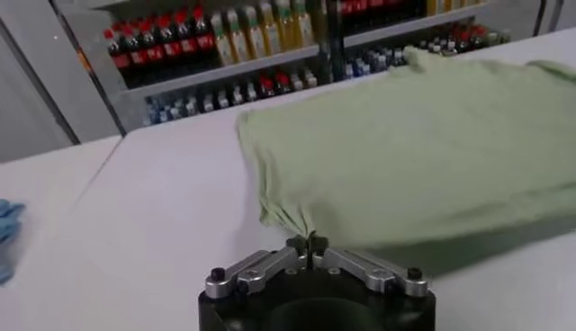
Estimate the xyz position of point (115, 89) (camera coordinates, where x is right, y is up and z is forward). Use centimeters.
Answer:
(-75.2, 35.1, 128.4)

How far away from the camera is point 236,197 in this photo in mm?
421

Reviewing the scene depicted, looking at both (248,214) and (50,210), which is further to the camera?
(50,210)

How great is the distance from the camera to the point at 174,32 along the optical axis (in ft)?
4.031

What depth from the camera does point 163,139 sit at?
2.009 ft

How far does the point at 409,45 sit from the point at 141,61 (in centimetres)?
132.0

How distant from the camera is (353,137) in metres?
0.479

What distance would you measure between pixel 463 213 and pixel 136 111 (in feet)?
5.036

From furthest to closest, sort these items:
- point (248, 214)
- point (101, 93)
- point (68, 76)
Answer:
1. point (68, 76)
2. point (101, 93)
3. point (248, 214)

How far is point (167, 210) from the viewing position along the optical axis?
0.426m

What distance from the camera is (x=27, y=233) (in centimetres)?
43.9

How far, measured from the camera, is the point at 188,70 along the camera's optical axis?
1303 millimetres

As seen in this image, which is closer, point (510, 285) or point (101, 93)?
point (510, 285)

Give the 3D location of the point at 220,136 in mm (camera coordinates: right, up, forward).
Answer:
(-133, 66, 580)

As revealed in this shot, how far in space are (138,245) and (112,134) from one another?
6.550 feet

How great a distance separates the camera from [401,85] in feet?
1.923

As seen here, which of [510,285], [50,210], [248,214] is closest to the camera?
[510,285]

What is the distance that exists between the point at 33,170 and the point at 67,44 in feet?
5.043

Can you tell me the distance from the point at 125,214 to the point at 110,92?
1.037 metres

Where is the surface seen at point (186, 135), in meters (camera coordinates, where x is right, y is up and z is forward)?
(-0.209, 0.072, 0.610)

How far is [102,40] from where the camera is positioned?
1.245m

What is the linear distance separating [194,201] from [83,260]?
0.154 meters

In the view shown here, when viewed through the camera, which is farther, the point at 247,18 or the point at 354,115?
the point at 247,18
